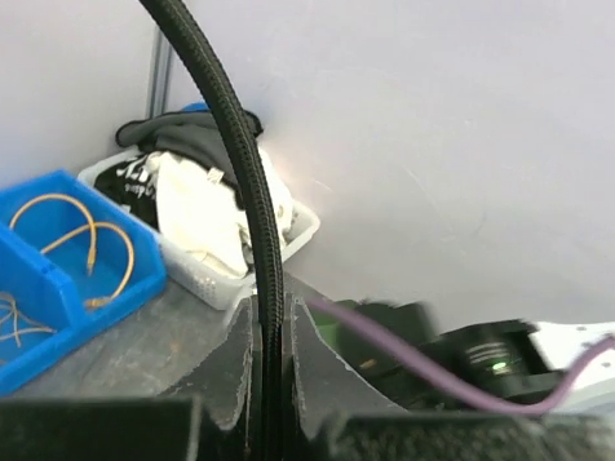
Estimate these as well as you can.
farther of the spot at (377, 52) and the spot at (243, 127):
The spot at (377, 52)
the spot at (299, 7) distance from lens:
30.0 in
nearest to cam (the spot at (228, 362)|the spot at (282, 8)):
The spot at (228, 362)
